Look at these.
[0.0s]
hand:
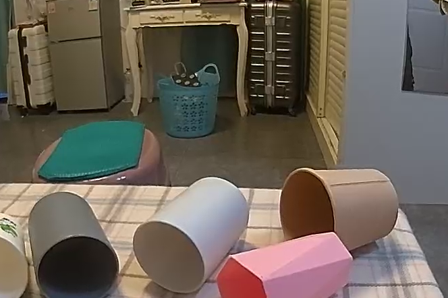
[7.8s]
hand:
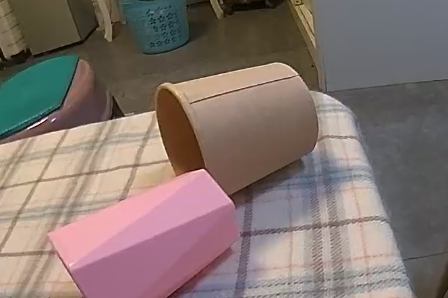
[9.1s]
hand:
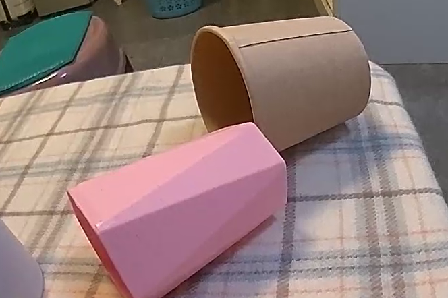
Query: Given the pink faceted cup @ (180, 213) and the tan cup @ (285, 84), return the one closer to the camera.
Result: The pink faceted cup
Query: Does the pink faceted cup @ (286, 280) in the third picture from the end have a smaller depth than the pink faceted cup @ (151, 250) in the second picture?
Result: No
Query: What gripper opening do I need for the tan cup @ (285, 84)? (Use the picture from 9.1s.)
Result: About 74 mm
